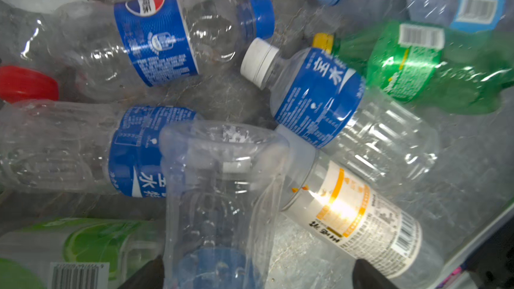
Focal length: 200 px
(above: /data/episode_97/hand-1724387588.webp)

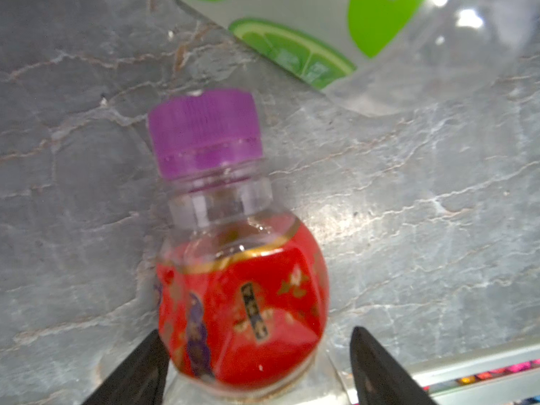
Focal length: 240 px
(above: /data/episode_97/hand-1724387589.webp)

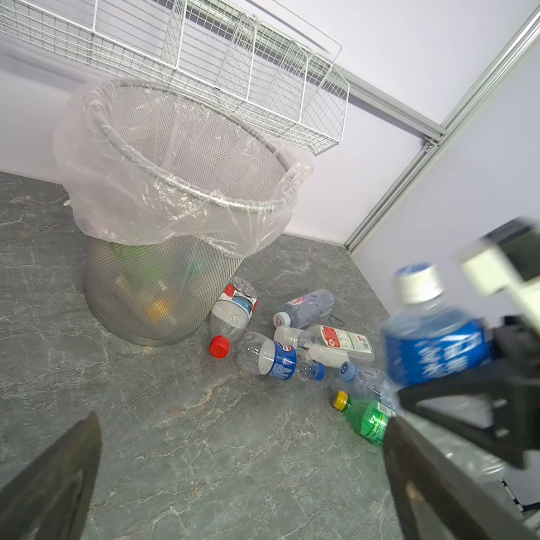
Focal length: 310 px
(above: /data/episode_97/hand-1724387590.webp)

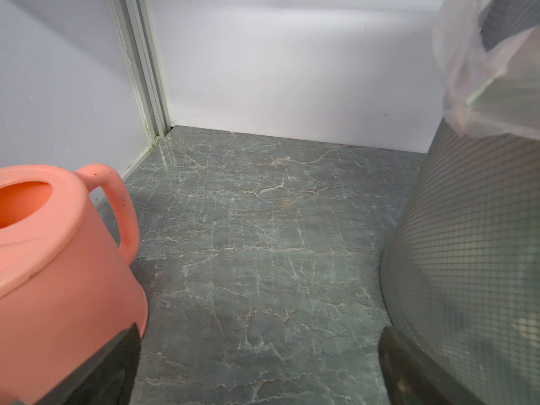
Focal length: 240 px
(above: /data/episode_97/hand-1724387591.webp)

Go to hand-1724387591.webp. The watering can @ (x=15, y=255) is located 10.6cm from the end effector's fingertips.
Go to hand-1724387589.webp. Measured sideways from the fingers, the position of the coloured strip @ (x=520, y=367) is 17.2cm to the right.
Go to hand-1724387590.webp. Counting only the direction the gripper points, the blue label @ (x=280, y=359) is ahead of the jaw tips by 31.9cm.
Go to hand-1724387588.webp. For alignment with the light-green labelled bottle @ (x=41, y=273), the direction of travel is left.
